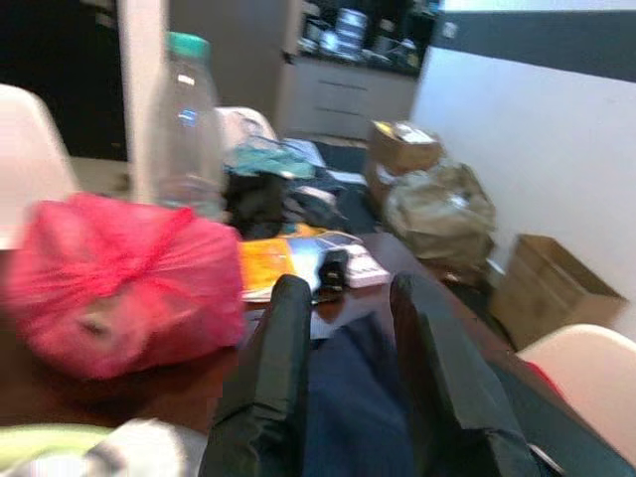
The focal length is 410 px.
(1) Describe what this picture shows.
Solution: Dark gripper fingers reach over a cluttered table with a tied pinkish-red bag, a clear bottle and other items, with chairs, cardboard boxes and a counter around the room.
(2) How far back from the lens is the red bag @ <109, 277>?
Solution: The camera depth at the red bag @ <109, 277> is 31.2cm.
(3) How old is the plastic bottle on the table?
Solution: The photo can't show how old the bottle is.
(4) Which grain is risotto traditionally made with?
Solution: Short-grain rice, such as arborio
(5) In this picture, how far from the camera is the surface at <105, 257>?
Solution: Looking through the camera, the surface at <105, 257> is about 31.6cm away.
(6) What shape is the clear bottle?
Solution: It is roughly a tall cylinder that narrows toward the top.
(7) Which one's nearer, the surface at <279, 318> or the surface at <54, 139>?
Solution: In the comparison between the surface at <279, 318> and the surface at <54, 139>, the closer to the camera is the surface at <279, 318>.
